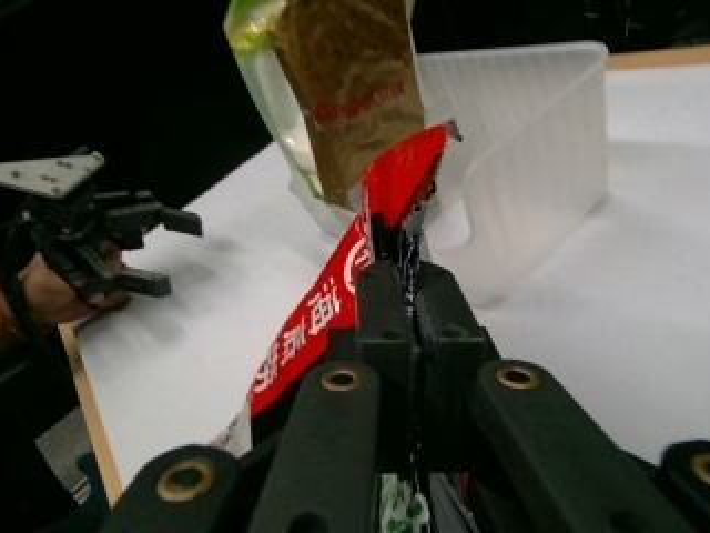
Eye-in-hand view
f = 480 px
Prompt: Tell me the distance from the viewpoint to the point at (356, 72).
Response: About 0.302 m

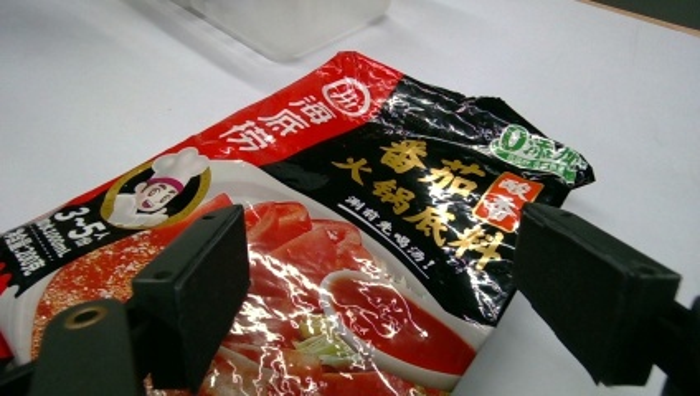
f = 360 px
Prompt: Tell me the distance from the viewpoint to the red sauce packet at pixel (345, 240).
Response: About 0.123 m

